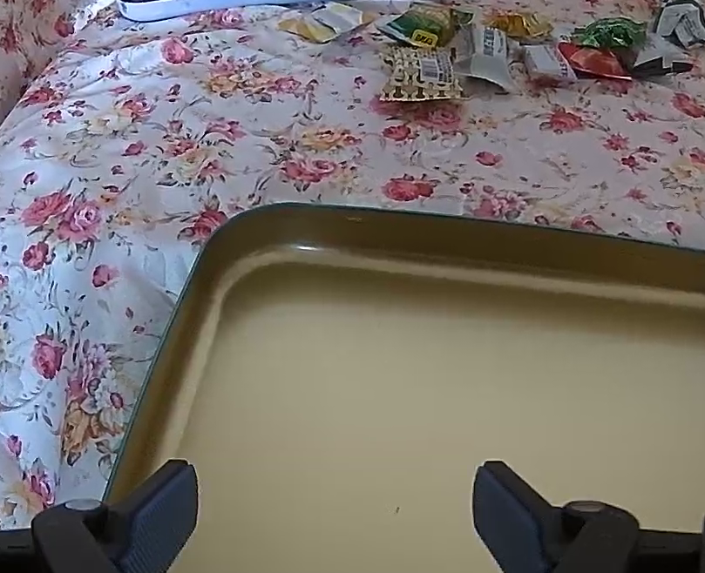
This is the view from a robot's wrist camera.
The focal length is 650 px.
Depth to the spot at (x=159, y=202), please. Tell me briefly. I'd say 33.4 cm.
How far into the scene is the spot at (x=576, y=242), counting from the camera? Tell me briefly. It's 29.9 cm away.
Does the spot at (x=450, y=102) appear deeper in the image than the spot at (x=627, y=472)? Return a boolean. true
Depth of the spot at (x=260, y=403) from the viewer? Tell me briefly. Estimated at 26.3 cm.
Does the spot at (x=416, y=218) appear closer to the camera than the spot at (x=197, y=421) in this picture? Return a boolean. false
